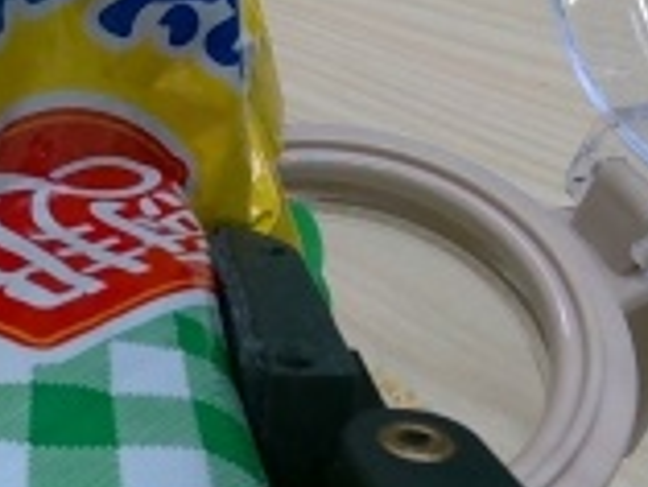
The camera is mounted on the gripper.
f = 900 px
Q1. camera to pixel (584, 2) distance pls
Measure in inches.
A1. approx. 5.6 in

Q2. Check if pixel (625, 6) is closer to camera than pixel (567, 96).
A2. yep

Q3. How much is the distance from pixel (600, 456) to pixel (584, 2)? Measure in inches.
A3. approx. 2.6 in

Q4. Along the viewing direction, how far away is pixel (484, 26)? Measure in inches.
A4. approx. 13.7 in

Q5. What's the z-distance of pixel (600, 456) from the camera? Measure in inches.
A5. approx. 4.6 in

Q6. Pixel (551, 460) or pixel (596, 245), farther from camera?
A6. pixel (596, 245)

Q7. How far apart are pixel (596, 245) and pixel (484, 26) in real space, point to point? Measure in inches.
A7. approx. 8.6 in

